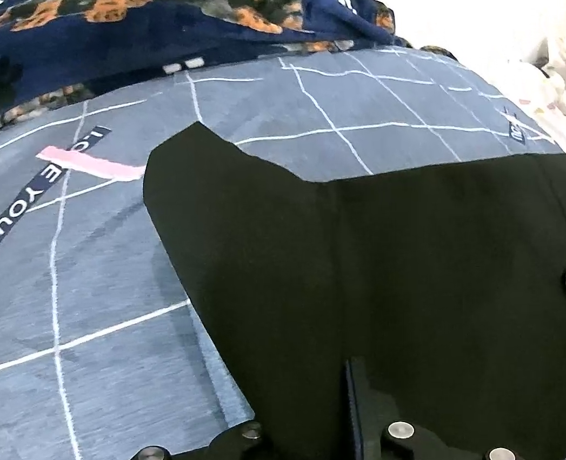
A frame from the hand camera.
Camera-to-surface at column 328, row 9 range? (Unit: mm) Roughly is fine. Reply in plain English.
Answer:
In camera coordinates, the surface at column 328, row 9 has a depth of 404 mm.
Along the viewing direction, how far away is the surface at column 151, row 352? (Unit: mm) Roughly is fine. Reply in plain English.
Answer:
The camera sees the surface at column 151, row 352 at a depth of 159 mm.
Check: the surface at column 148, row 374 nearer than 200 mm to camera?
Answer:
yes
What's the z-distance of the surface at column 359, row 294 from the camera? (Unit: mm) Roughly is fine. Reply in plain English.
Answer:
The depth of the surface at column 359, row 294 is 156 mm.
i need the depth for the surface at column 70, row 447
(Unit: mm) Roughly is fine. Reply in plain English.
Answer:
The distance between the lens and the surface at column 70, row 447 is 117 mm.
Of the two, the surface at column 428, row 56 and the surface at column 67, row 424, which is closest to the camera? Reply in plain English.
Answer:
The nearer to the camera, of the surface at column 428, row 56 and the surface at column 67, row 424, is the surface at column 67, row 424.
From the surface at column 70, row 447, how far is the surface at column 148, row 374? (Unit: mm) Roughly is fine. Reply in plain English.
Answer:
The direct distance between the surface at column 70, row 447 and the surface at column 148, row 374 works out to 64 mm.
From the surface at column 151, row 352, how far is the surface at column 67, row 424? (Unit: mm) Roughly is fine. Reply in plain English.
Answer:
The distance from the surface at column 151, row 352 to the surface at column 67, row 424 is 66 mm.
